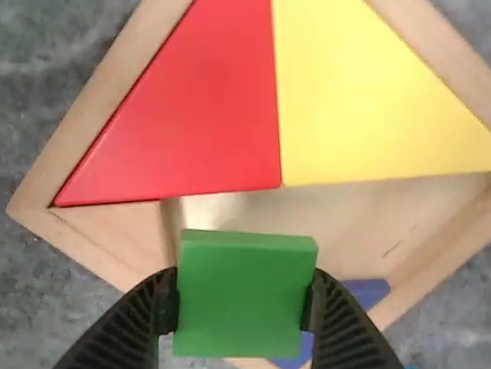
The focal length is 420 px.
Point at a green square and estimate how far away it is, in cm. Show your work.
Position in the image: (241, 273)
Opposite edges: (178, 292), (306, 299)
Span in pixels = sqrt((306 - 178)**2 + (299 - 292)**2) = 128 px
True span ~ 3.5 cm
Distance from the camera = focal length * true span / span in pixels = 420 * 3.5 / 128 = 11.5 cm
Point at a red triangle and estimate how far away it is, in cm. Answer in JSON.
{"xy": [195, 122], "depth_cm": 12.8}
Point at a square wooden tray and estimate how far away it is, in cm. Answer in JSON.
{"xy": [82, 237], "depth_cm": 14.5}
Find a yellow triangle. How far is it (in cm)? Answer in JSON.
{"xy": [363, 95], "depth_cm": 12.4}
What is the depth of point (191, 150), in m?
0.131
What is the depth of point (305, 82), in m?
0.123
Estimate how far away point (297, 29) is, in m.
0.118
